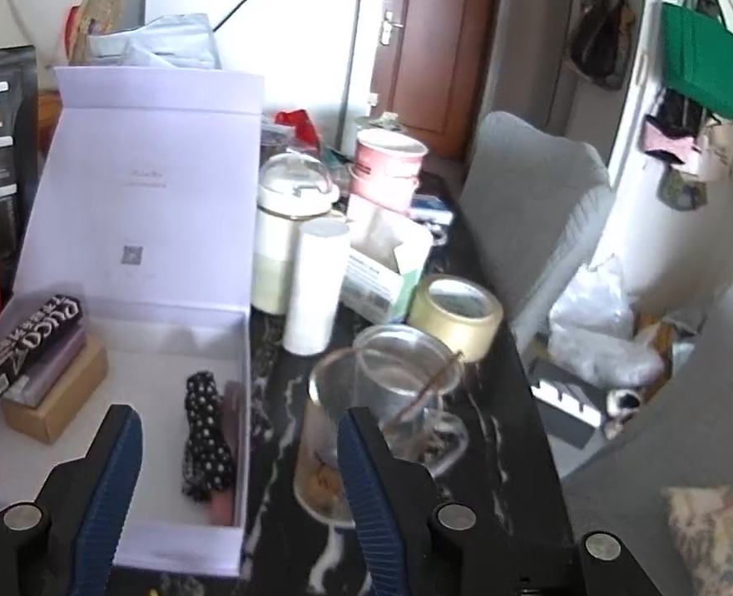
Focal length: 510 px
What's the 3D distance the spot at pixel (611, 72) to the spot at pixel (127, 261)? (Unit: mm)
2097
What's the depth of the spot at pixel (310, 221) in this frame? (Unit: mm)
469
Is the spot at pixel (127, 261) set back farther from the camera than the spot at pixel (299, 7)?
Nope.
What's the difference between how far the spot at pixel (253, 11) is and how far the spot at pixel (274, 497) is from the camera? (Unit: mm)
554
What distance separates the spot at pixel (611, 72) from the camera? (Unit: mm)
1829
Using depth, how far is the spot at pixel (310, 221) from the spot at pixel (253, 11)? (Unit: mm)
697
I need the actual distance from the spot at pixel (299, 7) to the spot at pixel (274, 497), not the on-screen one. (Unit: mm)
934
